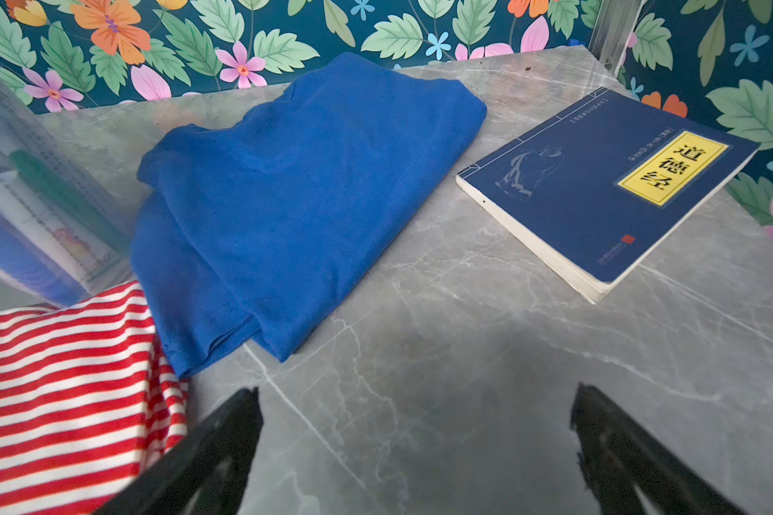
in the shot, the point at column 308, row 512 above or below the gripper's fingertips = below
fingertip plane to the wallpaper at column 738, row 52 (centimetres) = 24.7
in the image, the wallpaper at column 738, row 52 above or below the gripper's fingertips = above
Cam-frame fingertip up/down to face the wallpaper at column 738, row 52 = up
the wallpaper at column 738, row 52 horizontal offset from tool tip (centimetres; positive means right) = 28.6
